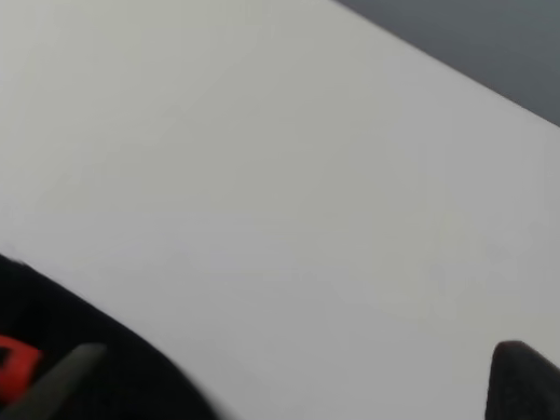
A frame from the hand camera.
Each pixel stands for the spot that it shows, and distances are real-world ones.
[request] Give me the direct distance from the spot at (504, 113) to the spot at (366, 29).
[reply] 9.4 cm.
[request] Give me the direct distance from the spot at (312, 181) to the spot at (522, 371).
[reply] 24.1 cm.
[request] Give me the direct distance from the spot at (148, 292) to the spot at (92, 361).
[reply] 20.7 cm.
